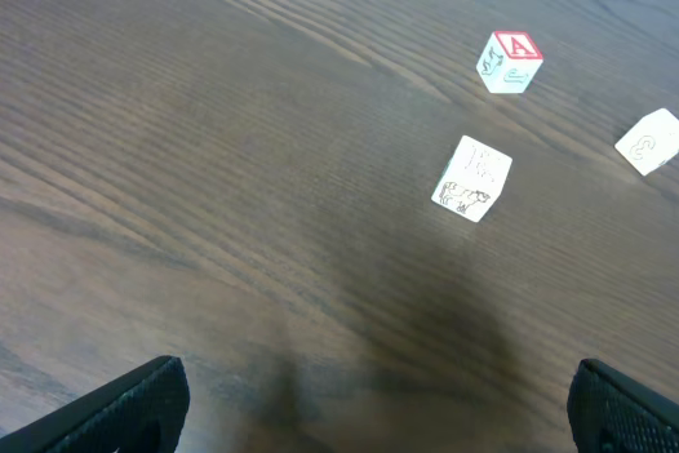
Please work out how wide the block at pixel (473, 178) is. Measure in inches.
1.2 inches
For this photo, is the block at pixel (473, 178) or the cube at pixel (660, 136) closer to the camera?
the block
